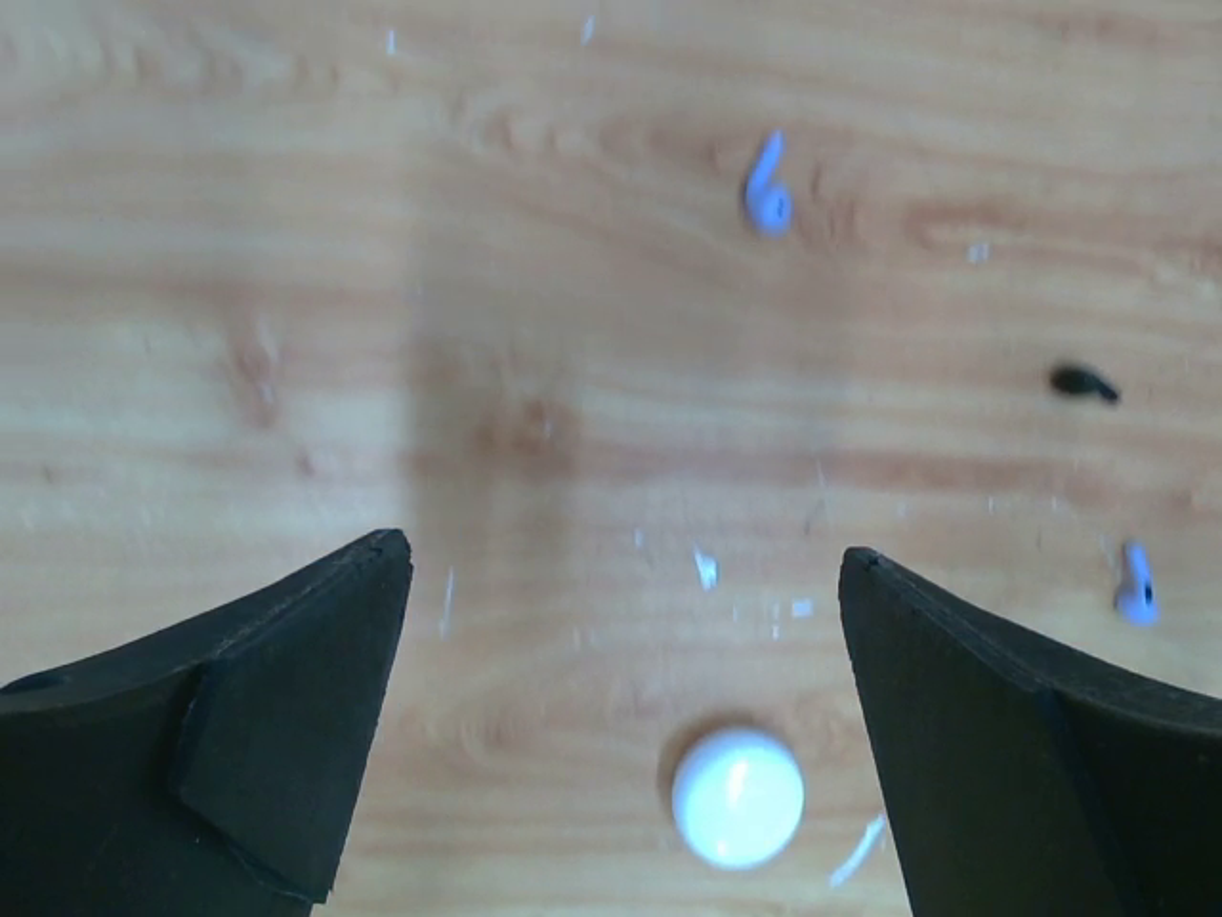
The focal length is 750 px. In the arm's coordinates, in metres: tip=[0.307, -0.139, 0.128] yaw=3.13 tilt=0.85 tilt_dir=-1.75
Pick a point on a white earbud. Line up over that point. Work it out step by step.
White earbud: pixel (770, 205)
Where the gripper would land: (560, 502)
Error right in the picture ≈ 0.071 m
Error up in the picture ≈ 0.106 m
Picture right, in the arm's axes = (cos(yaw), sin(yaw)) = (cos(3.13), sin(3.13)) = (-1.000, 0.012)
Picture up, in the arm's axes = (-sin(yaw), cos(yaw)) = (-0.012, -1.000)
Move = error right × picture right + error up × picture up = 0.071 × (-1.000, 0.012) + 0.106 × (-0.012, -1.000) = (-0.072, -0.105) m
New position = tip + move = (0.307, -0.139) + (-0.072, -0.105) = (0.235, -0.244) m
Distance to move = √((-0.072)² + (-0.105)²) = 0.127 m
Lined up to begin with (within 0.02 m)? 0.127 ≥ 0.02, so no
